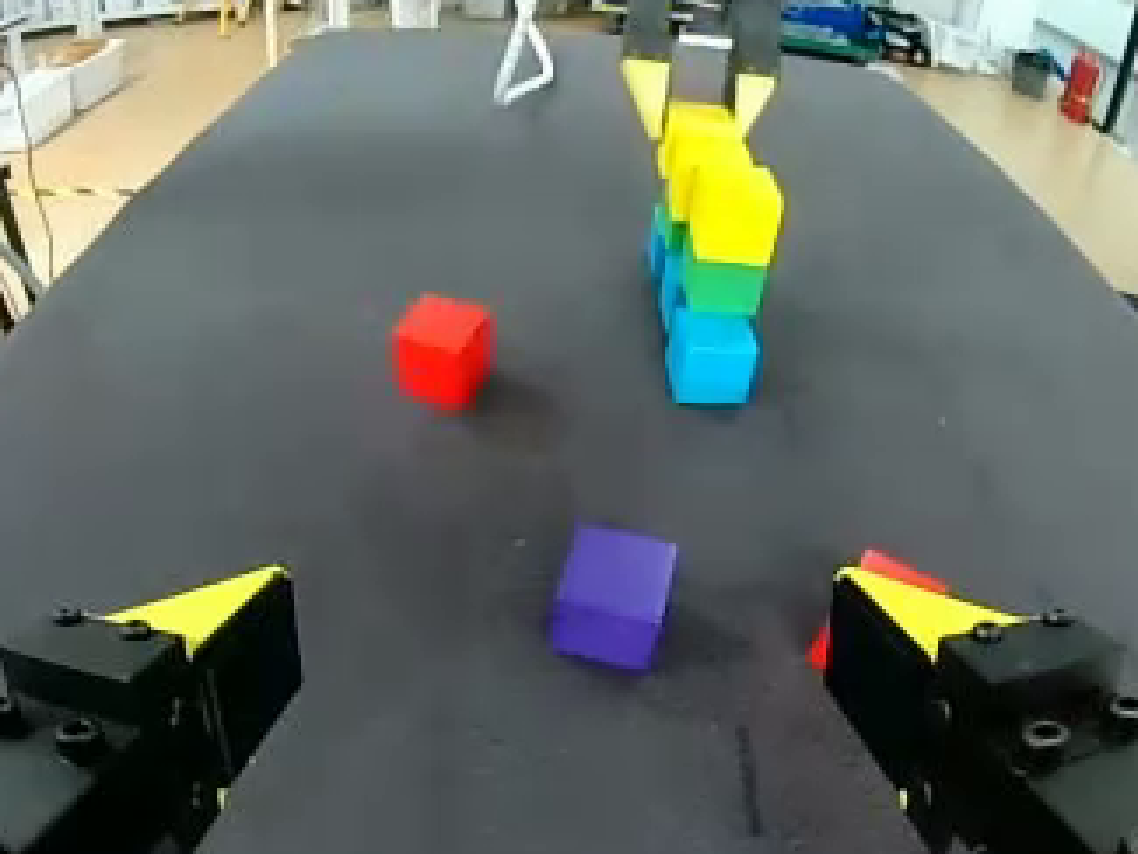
**Question:** Of the statements the purple cube near (611, 610) is nearer or the red cube near (439, 337) is nearer, regarding closeness to the lens, which one holds?
**Answer:** the purple cube is nearer

**Question:** Is a rightward move in the image the correct choice for getting from the red cube near (439, 337) to the purple cube near (611, 610)?
**Answer:** yes

**Question:** For someone opposite the camera, to bring the yellow cube near (733, 197) closer to the red cube near (439, 337), should I say move it to your right or left?
**Answer:** right

